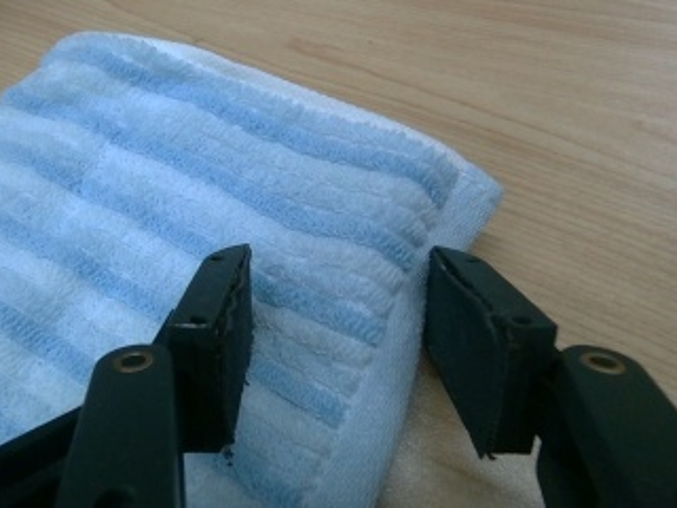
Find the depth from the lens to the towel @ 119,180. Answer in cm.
About 11.6cm.
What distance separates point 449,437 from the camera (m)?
Depth: 0.102m.
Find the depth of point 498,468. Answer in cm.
Around 9.9cm.
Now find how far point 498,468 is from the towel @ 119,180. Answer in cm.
Roughly 11.2cm.
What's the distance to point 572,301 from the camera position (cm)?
Its depth is about 11.7cm.
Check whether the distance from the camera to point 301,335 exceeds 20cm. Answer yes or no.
No
